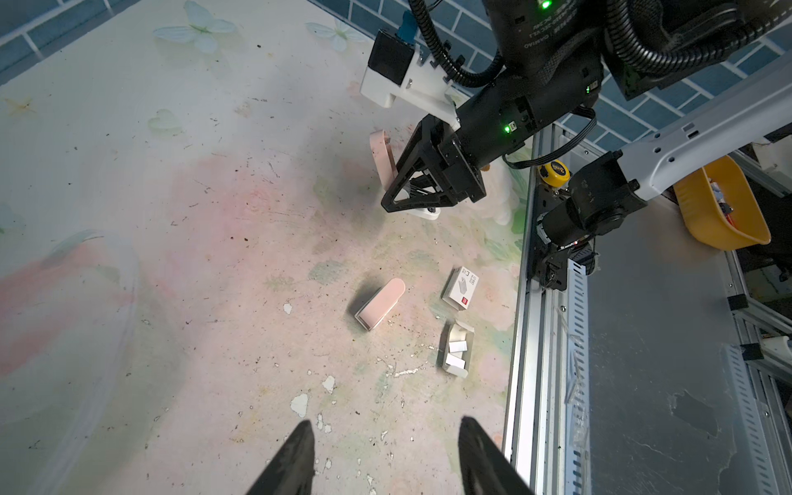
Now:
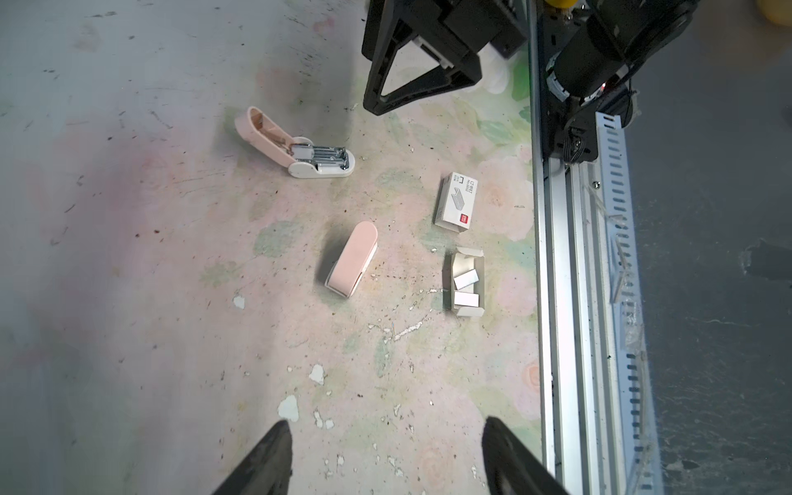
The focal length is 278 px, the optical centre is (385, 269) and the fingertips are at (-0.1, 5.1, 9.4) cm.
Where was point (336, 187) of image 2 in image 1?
[378, 250]
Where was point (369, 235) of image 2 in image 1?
[399, 289]
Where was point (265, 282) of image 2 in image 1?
[310, 300]
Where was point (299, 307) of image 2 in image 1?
[329, 326]
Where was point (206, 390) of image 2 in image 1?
[241, 368]
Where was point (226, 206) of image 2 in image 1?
[299, 238]
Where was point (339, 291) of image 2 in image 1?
[365, 323]
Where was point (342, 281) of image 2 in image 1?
[371, 316]
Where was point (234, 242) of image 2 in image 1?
[297, 265]
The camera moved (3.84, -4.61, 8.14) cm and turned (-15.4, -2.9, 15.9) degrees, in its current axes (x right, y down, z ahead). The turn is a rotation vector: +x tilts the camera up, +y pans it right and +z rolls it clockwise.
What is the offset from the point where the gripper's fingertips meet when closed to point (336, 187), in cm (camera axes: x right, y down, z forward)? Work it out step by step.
In image 1: (378, 250)
Lens distortion: small
Corrected for the turn = (378, 250) rotated by (15.4, 2.9, -15.9) degrees = (376, 173)
Parallax in x = 376 − 336 = 40 px
Pixels from centre = 376 − 385 = -9 px
Depth = (focal length × move right − pixels from centre × move ahead) / parallax = (278 × 3.84 − (-9) × 8.14) / 40 = (1067.52 − (-73.26)) / 40 = 1140.78 / 40 = 28.5 cm
Right of the camera ≈ -5.1 cm
Down from the camera ≈ -7.8 cm
Offset = (right, down, depth) − fingertips = (-5.1, -7.8, 28.5) − (-0.1, 5.1, 9.4) = (-5.0, -12.9, 19.1) cm
Would closing now pinch that exact spot? no
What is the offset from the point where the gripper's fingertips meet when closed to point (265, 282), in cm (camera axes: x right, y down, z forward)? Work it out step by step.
In image 1: (310, 300)
Lens distortion: small
Corrected for the turn = (310, 300) rotated by (15.4, 2.9, -15.9) degrees = (326, 243)
Parallax in x = 326 − 265 = 61 px
Pixels from centre = 326 − 385 = -59 px
Depth = (focal length × move right − pixels from centre × move ahead) / parallax = (278 × 3.84 − (-59) × 8.14) / 61 = (1067.52 − (-480.26)) / 61 = 1547.78 / 61 = 25.4 cm
Right of the camera = (x − centre x) × depth / focal length = (265 − 385) × 25.4 / 278 = -11.0 cm
Down from the camera = (y − centre y) × depth / focal length = (282 − 269) × 25.4 / 278 = 1.2 cm
Offset = (right, down, depth) − fingertips = (-11.0, 1.2, 25.4) − (-0.1, 5.1, 9.4) = (-10.9, -3.9, 16.0) cm
Would closing now pinch that exact spot? no
